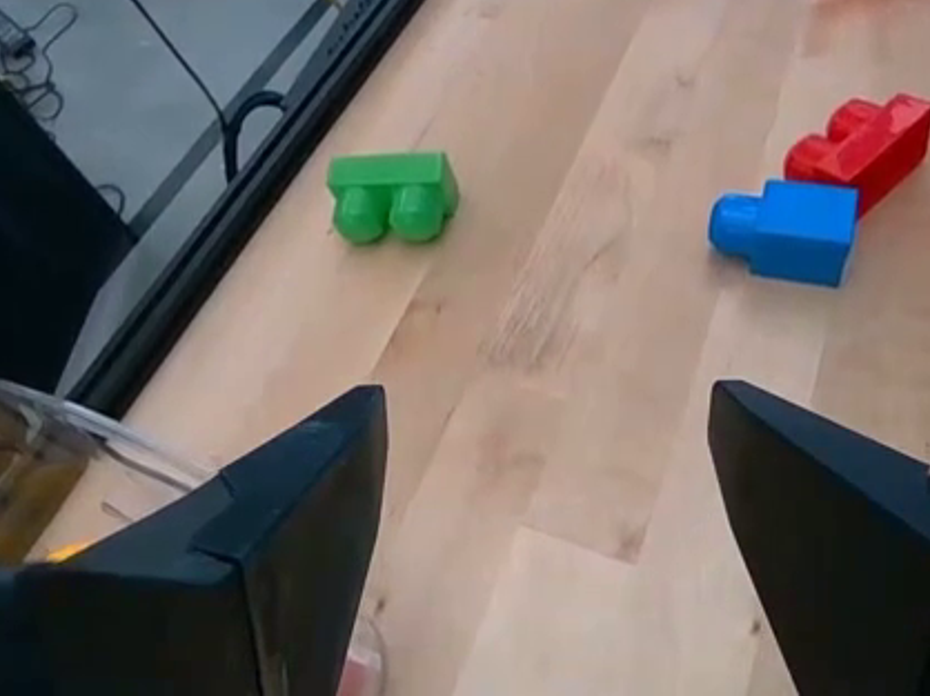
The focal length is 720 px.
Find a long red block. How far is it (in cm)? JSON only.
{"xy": [873, 143], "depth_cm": 32.2}
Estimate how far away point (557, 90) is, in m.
0.43
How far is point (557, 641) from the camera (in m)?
0.26
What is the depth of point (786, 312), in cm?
31.9
